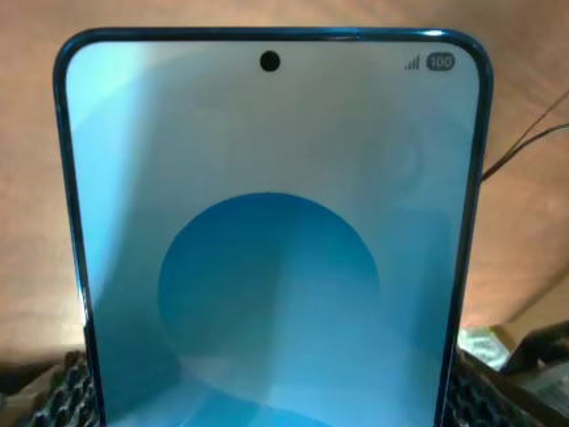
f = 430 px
straight-line distance the point at <552, 154> to the phone at <273, 251>:
19.2 inches
the phone at <273, 251> depth estimate:
3.2 inches
camera-to-point at <214, 326> distance:
3.3 inches
the point at <261, 417> to the point at <214, 326> dist:
0.9 inches
measured depth of the point at <552, 154>:
18.3 inches
relative depth the point at <32, 69> wrt the point at <415, 309>:
4.3 inches
